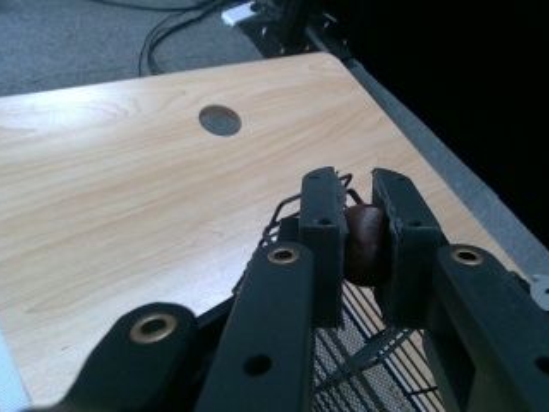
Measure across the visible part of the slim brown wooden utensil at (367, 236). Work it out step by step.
True size ≈ 2.1 cm
Opposite edges: (367, 206), (367, 285)
Apparent size = 285 - 206 = 79 px
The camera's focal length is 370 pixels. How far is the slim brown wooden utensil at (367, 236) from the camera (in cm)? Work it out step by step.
Depth = focal length * true size / apparent size = 370 * 2.1 / 79 = 9.8 cm
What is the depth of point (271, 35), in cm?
168.7
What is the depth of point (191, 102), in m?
0.44
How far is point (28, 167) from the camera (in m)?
0.33
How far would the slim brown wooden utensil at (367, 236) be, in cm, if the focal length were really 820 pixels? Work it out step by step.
Depth = focal length * true size / apparent size = 820 * 2.1 / 79 = 21.8 cm
